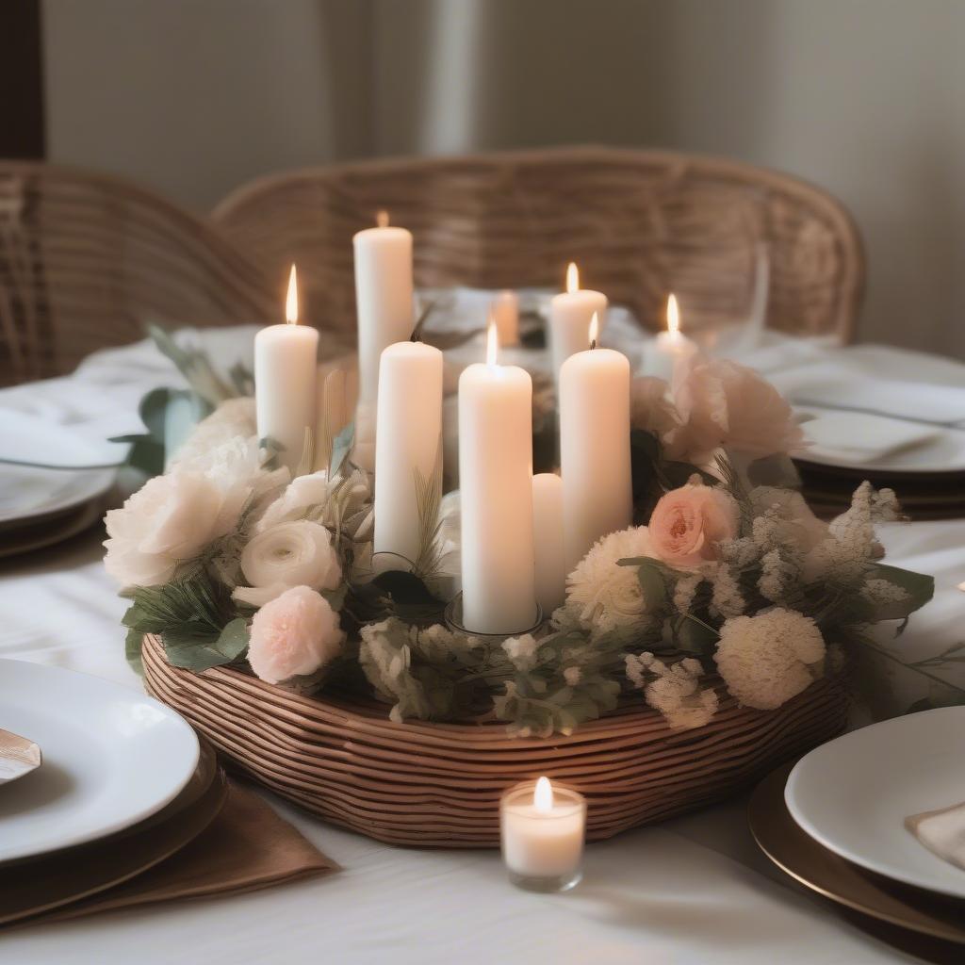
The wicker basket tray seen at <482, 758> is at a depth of one hundred twenty-six centimetres.
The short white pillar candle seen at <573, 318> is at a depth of one hundred sixty-four centimetres.
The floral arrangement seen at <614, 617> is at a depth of one hundred thirty centimetres.
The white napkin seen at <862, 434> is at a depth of one hundred ninety-one centimetres.
